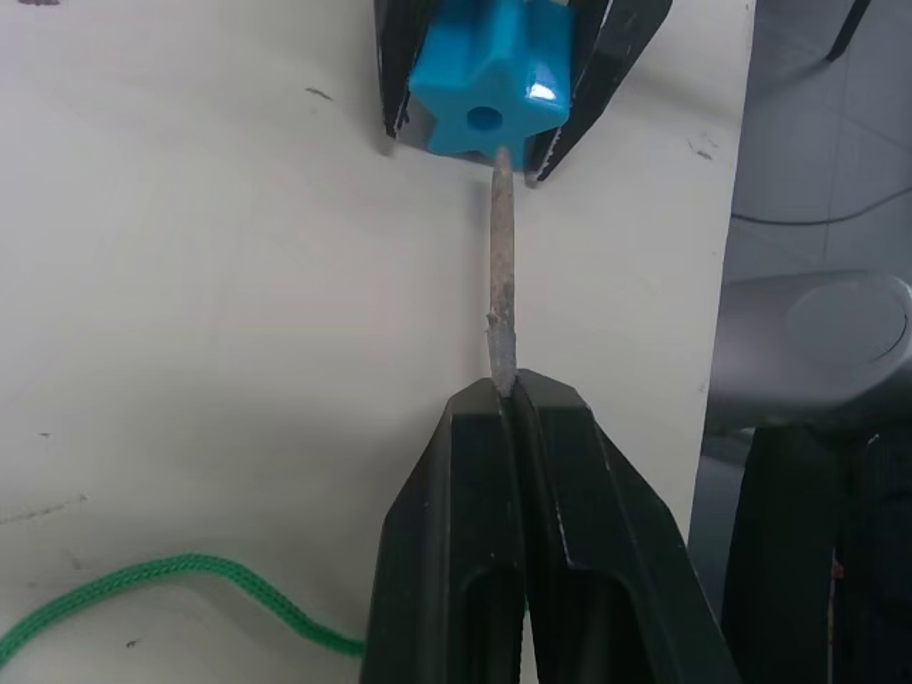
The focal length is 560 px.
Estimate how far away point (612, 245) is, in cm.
12.9
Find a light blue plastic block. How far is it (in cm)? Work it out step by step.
Pixel: (492, 70)
Edge pixels: (411, 79), (569, 85)
Span in the image = √((569 - 411)² + (85 - 79)²) = 158 px
Real span ≈ 3.1 cm
Depth = focal length × real span / span in the image = 560 × 3.1 / 158 = 11.0 cm
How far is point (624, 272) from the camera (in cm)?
12.8
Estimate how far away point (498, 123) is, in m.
0.12
